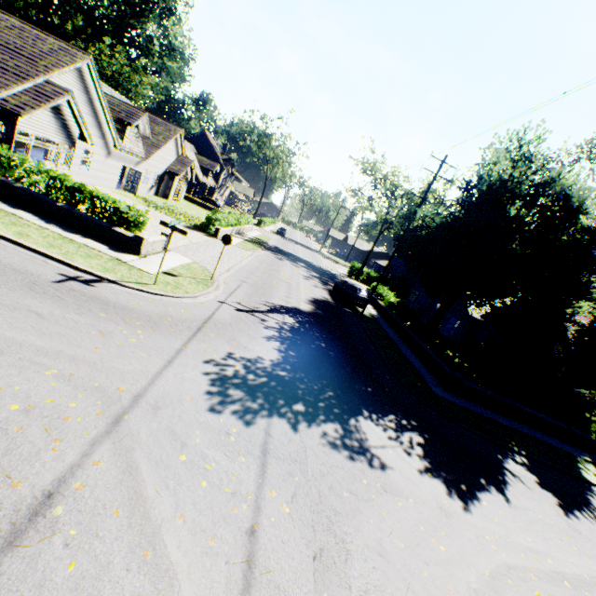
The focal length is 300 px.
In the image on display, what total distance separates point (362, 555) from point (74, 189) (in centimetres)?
1607

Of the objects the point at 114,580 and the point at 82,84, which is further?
the point at 82,84

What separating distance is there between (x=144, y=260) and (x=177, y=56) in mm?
81498

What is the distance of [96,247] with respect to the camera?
11.7 m

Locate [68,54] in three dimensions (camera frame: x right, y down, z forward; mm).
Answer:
(-13336, -14148, 17312)

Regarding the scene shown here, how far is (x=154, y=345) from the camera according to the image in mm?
7590

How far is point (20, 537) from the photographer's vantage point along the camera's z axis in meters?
3.27

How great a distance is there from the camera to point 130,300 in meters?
9.19

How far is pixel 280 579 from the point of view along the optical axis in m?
3.99

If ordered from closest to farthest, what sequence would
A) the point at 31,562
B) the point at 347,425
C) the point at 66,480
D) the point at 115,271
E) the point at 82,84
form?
the point at 31,562 → the point at 66,480 → the point at 347,425 → the point at 115,271 → the point at 82,84

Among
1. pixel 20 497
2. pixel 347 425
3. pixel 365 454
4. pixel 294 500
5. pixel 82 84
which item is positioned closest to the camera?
pixel 20 497

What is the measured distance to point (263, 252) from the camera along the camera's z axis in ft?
98.4

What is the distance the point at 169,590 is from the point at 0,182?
1596cm

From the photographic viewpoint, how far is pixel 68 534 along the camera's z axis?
3467 millimetres

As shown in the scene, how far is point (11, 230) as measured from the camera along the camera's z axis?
9.84 meters

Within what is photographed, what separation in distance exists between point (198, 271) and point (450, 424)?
12639 mm

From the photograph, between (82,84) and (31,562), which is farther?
(82,84)

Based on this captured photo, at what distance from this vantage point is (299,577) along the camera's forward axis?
4.11 m

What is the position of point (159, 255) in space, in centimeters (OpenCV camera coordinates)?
(-661, -202, 1423)

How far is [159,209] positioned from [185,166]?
1124 centimetres

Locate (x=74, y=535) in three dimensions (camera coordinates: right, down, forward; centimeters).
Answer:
(-260, 278, 348)

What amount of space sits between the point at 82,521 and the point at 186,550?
132 cm

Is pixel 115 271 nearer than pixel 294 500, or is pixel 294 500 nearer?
pixel 294 500
